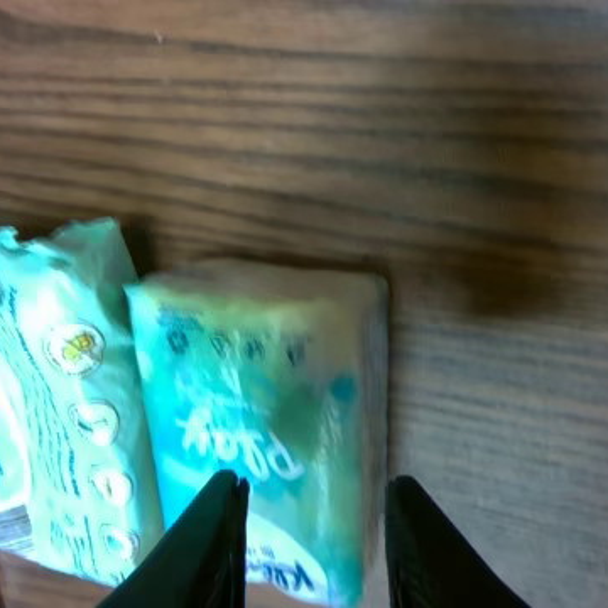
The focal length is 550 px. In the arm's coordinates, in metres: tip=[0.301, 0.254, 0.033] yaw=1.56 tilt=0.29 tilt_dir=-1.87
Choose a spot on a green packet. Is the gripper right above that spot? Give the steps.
Green packet: at (2, 309)
Spot straight below the gripper: (332, 492)
Error right in the picture: about -0.072 m
Error up in the picture: about 0.025 m
Picture right, in the arm's axes = (cos(yaw), sin(yaw)) = (cos(1.56), sin(1.56)) = (0.011, 1.000)
Picture up, in the arm's axes = (-sin(yaw), cos(yaw)) = (-1.000, 0.011)
Move = error right * picture right + error up * picture up = -0.072 * (0.011, 1.000) + 0.025 * (-1.000, 0.011) = (-0.026, -0.072) m
Goal = tip + move = (0.301, 0.254) + (-0.026, -0.072) = (0.275, 0.182) m
Length of the move = sqrt((-0.026)^2 + (-0.072)^2) = 0.077 m
Lined up (within 0.02 m)? 0.077 >= 0.02, so no
